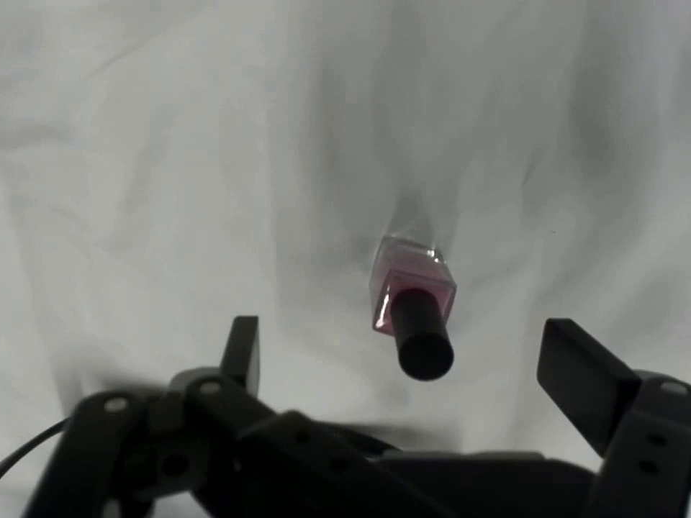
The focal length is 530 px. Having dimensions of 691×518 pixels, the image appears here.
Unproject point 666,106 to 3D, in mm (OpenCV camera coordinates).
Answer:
(124, -59, 217)

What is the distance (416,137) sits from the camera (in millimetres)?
223

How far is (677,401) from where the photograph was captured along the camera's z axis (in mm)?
117

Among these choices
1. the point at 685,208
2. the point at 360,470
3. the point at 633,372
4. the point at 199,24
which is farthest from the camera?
the point at 685,208

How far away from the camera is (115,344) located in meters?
0.260

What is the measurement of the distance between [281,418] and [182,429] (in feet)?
0.087

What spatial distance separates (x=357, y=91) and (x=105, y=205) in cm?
12.5

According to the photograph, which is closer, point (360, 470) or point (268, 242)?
point (360, 470)

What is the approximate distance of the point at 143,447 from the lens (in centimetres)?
10.2

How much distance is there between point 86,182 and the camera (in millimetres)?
232

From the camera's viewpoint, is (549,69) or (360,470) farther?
(549,69)

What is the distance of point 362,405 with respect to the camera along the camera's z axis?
26.7 cm

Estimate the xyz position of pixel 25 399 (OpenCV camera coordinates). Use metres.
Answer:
(-0.173, 0.076, 0.272)

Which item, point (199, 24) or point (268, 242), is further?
point (268, 242)

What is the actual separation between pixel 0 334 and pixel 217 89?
17.1 cm

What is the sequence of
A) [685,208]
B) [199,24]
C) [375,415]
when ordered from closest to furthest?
[199,24] < [685,208] < [375,415]

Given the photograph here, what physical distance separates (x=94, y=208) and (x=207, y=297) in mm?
66

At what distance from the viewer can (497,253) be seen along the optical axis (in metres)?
0.239

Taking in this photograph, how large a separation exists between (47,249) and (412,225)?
17.3 centimetres

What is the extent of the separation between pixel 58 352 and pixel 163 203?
0.335ft

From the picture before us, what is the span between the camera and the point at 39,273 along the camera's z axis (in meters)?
0.247

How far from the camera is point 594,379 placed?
0.448ft

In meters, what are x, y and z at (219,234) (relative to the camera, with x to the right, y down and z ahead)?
(-0.058, -0.011, 0.239)
